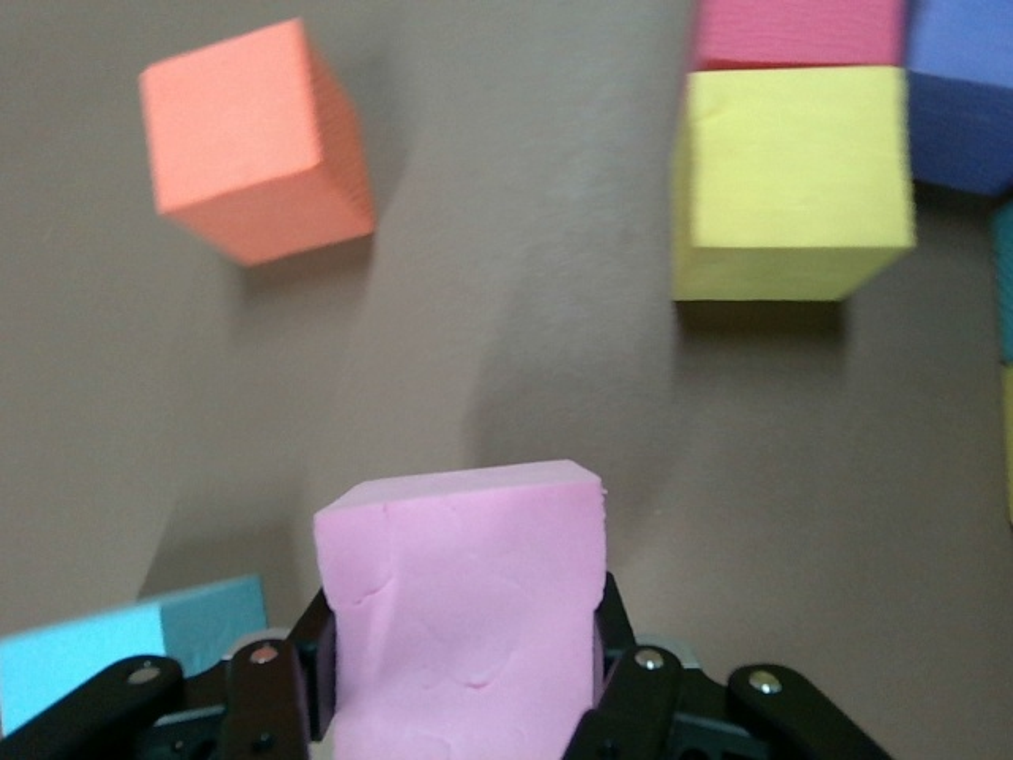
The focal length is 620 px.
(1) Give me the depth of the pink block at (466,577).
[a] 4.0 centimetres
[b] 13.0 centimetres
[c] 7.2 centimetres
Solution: b
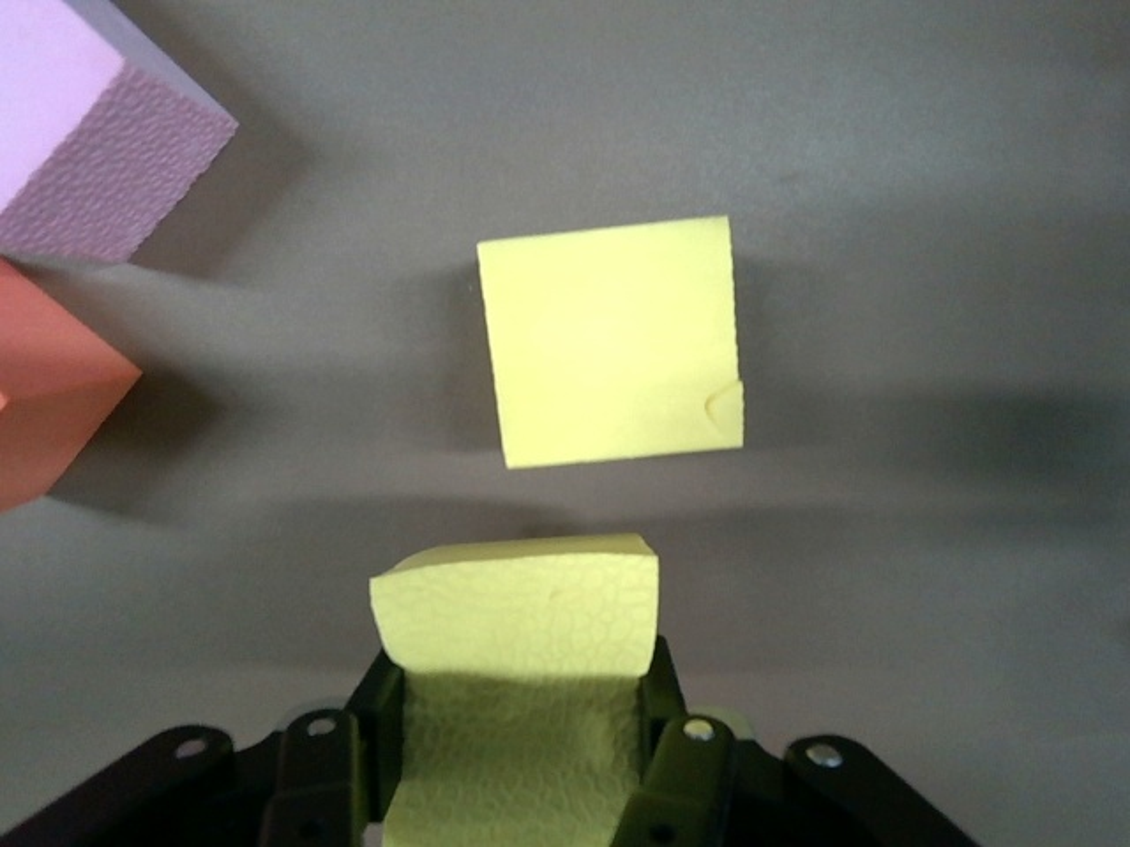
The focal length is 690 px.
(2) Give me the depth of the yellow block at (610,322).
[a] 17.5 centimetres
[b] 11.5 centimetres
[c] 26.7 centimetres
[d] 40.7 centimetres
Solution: a
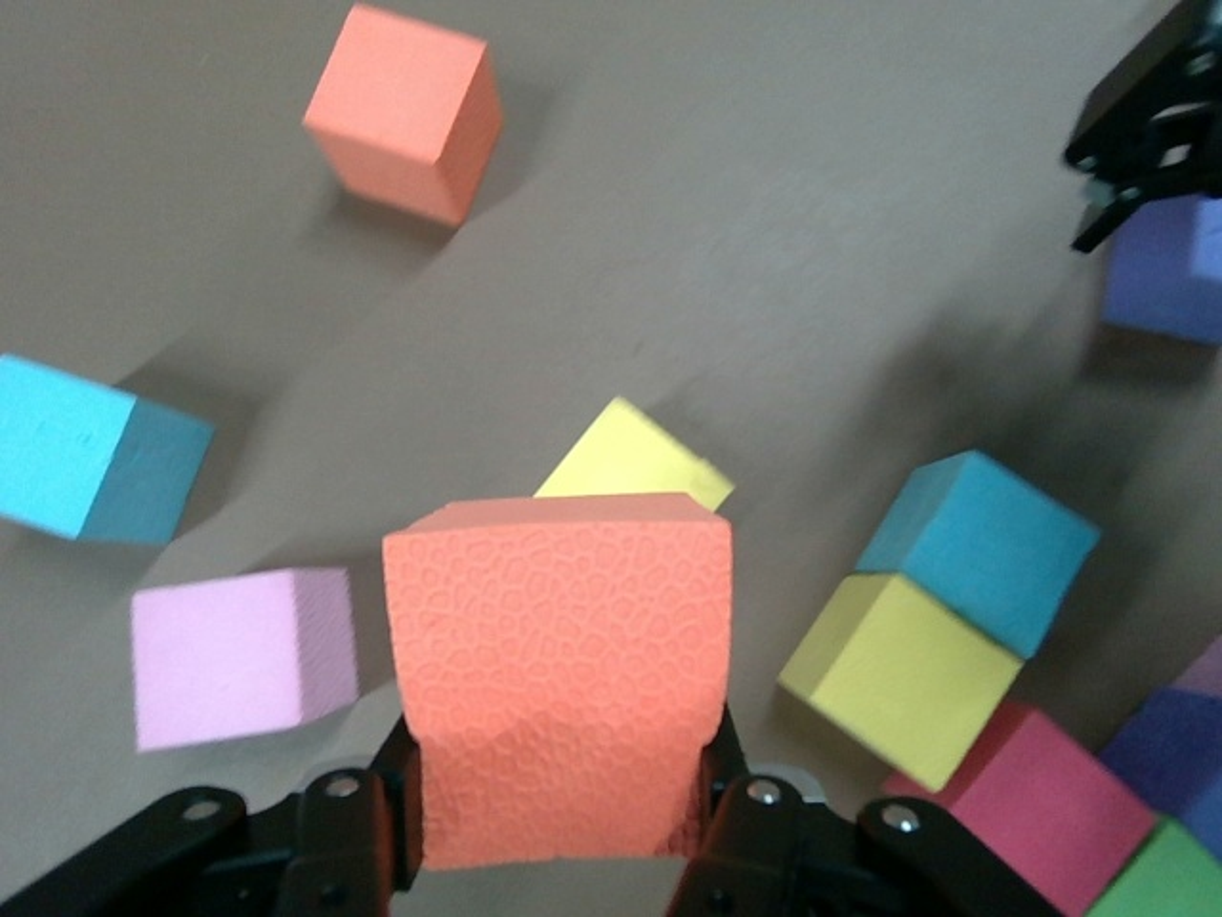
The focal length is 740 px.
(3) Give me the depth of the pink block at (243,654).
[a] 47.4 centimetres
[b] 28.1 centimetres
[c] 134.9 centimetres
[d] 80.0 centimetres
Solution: b
